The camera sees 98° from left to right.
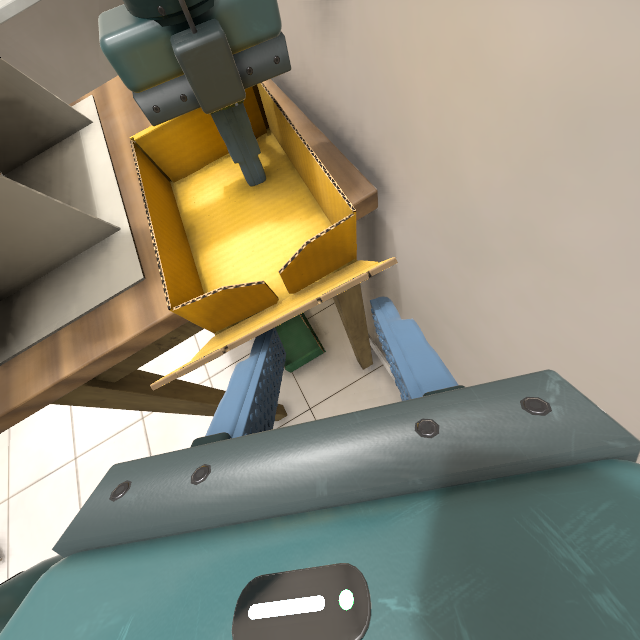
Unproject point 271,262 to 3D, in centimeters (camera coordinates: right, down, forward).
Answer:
(-4.3, -5.1, 24.4)

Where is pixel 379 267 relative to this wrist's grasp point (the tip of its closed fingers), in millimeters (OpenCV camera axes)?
(23, -27, -34)

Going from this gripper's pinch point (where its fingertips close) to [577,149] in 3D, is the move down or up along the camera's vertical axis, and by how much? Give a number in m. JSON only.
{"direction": "up", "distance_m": 0.070}

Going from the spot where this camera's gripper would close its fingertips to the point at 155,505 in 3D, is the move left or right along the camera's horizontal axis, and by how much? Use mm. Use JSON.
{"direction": "left", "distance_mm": 38}

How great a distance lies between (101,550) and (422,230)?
0.862 ft

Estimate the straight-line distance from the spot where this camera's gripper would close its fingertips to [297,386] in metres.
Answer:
0.862

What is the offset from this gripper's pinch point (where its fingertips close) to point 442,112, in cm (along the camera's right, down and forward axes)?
(6.6, -12.1, 0.1)

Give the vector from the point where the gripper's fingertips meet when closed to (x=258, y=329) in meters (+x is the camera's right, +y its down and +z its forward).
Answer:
(-0.030, 0.000, -0.033)

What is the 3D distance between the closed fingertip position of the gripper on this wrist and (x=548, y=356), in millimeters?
155

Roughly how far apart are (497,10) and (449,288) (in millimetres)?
182

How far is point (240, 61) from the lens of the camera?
18.8 centimetres

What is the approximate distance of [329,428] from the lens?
0.062 m

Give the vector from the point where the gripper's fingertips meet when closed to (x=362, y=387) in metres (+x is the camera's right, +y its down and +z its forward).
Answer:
(0.141, 0.224, 0.777)

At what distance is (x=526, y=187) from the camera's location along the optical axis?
133 millimetres

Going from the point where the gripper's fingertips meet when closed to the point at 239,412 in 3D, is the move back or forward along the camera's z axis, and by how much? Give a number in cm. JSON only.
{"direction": "back", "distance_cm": 5.7}

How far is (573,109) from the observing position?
100 mm

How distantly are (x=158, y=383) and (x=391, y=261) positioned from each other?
0.116 metres

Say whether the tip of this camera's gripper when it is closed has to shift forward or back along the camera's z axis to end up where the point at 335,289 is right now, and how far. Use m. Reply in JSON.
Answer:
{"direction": "back", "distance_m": 0.036}

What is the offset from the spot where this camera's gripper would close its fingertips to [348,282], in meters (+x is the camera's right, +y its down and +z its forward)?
(0.009, -0.020, -0.036)

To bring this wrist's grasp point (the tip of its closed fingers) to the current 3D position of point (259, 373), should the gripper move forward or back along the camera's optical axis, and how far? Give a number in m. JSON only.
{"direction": "back", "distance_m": 0.038}
